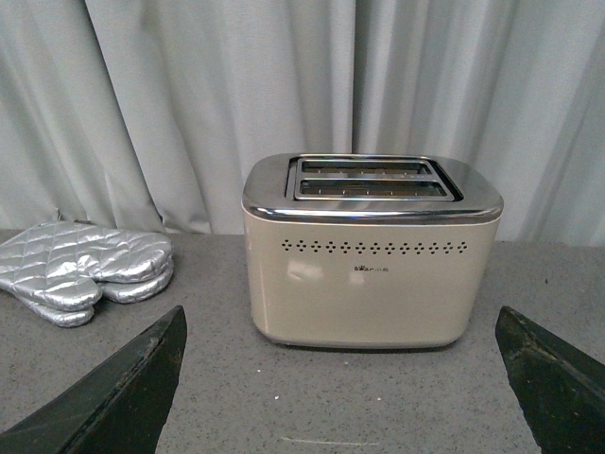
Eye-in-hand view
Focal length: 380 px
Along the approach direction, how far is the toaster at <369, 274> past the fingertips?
21.7 centimetres
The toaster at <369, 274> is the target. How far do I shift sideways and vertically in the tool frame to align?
right 5.5 centimetres, down 14.7 centimetres
